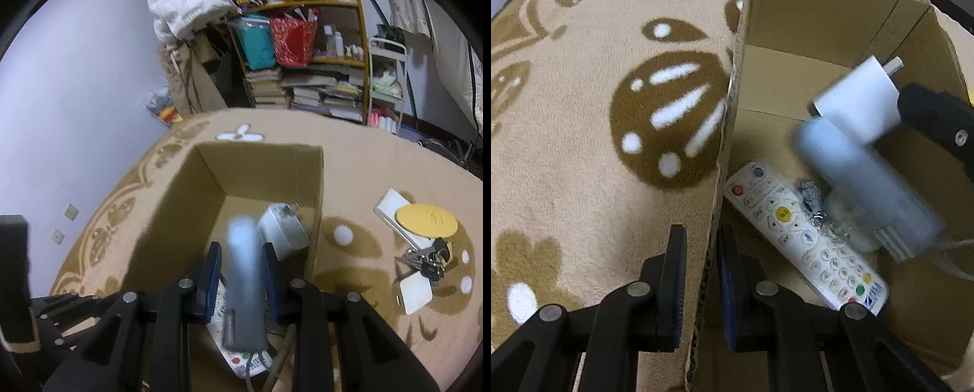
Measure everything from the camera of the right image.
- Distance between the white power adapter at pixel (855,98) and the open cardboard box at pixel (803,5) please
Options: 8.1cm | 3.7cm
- 8.1cm
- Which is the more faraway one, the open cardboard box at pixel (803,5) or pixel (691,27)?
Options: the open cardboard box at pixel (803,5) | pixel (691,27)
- pixel (691,27)
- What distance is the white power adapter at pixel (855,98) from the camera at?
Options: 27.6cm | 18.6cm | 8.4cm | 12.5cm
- 18.6cm
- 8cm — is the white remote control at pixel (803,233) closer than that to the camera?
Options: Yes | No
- No
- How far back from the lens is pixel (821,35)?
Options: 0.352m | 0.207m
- 0.207m
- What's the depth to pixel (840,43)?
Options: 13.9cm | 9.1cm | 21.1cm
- 21.1cm
